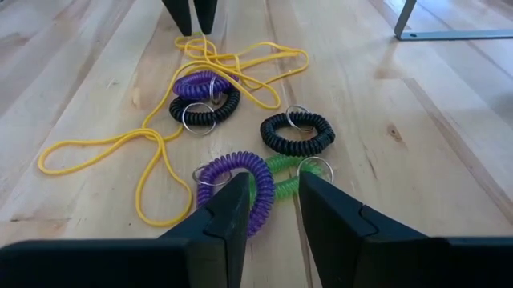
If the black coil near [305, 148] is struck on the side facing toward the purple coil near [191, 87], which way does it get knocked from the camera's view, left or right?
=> right
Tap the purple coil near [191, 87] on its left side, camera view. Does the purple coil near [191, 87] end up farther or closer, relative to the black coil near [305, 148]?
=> closer
